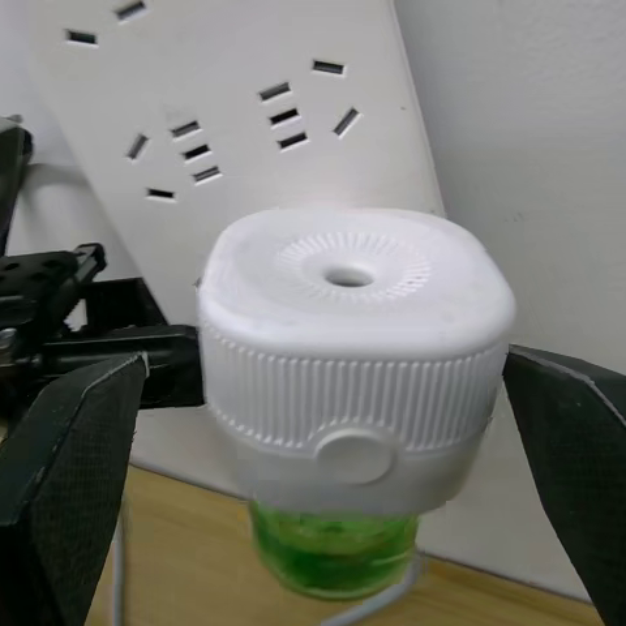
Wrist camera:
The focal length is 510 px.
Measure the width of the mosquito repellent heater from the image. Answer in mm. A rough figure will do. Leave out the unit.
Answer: 50
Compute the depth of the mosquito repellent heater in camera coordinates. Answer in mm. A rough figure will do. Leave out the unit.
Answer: 77
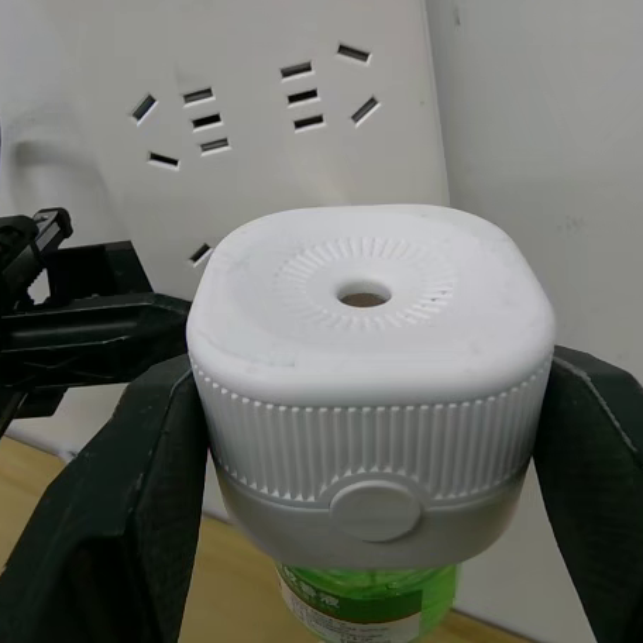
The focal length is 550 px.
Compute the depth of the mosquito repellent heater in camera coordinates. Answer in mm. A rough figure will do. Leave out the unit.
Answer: 74
